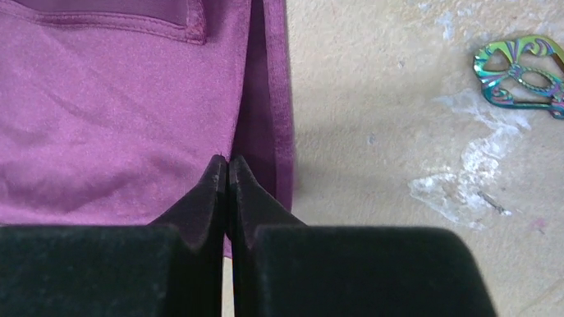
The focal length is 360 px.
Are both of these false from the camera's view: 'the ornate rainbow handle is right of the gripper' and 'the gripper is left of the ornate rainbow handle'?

no

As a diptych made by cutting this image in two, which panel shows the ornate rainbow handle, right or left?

right

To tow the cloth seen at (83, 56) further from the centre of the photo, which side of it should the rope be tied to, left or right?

left

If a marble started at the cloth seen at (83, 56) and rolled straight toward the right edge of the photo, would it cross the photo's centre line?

yes

